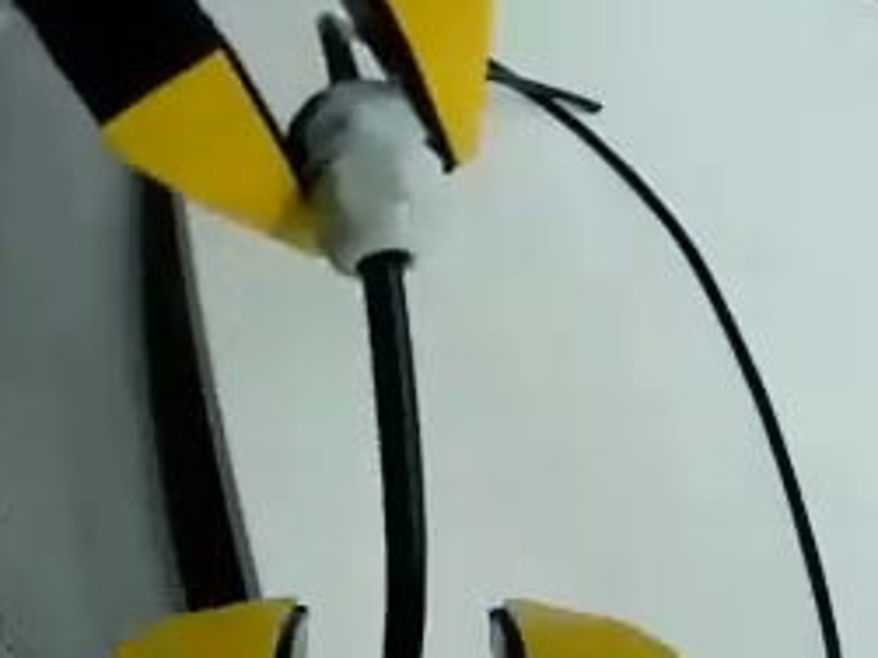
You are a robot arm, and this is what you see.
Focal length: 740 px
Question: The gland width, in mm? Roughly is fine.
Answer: 21 millimeters

